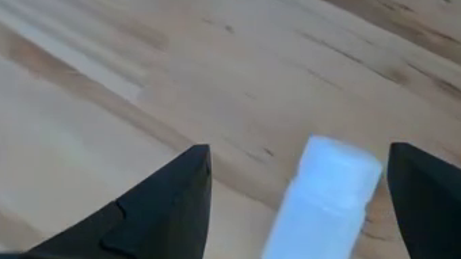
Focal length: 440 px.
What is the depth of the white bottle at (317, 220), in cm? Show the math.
True span ≈ 3.5 cm
Edge pixels: (280, 206), (357, 236)
Span in the image = √((357 − 280)² + (236 − 206)²) = 83 px
Depth = focal length × true span / span in the image = 440 × 3.5 / 83 = 18.6 cm
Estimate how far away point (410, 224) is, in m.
0.094
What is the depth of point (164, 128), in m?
0.224
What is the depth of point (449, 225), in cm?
7.8
